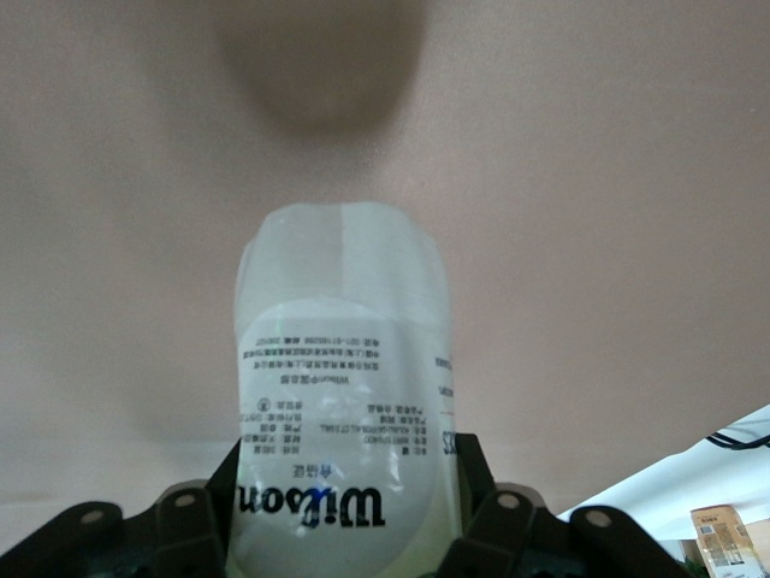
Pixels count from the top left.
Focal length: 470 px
**Question:** Homework: given the wrist camera view, must the robot's hand move up or down to point directly at the can at pixel (343, 397)?
A. down B. up
**Answer:** B

**Question:** Camera-to-can at pixel (343, 397) range?
A. 6 cm B. 12 cm
**Answer:** B

